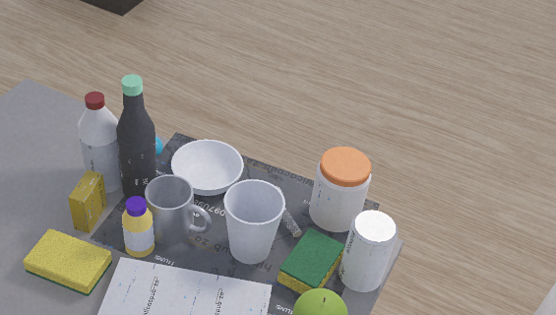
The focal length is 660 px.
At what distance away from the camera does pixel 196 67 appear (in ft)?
8.672

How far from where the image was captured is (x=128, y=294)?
93.3 centimetres

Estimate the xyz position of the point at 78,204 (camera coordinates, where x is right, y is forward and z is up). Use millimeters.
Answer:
(-306, 988, -71)

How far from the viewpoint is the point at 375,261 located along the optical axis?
0.943m

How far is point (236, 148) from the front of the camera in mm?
2321

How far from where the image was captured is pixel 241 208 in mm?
1023

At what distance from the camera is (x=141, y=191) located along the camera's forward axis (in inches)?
42.21

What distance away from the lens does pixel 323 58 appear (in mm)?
2765

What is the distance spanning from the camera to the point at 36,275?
3.151ft

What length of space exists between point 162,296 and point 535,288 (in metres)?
1.428

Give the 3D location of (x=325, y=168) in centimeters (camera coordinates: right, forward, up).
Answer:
(7.2, 101.3, -1.8)

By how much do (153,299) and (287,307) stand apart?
0.199 metres

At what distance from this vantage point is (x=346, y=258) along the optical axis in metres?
0.972

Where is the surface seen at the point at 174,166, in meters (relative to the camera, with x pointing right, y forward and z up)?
(-0.177, 1.115, -0.016)
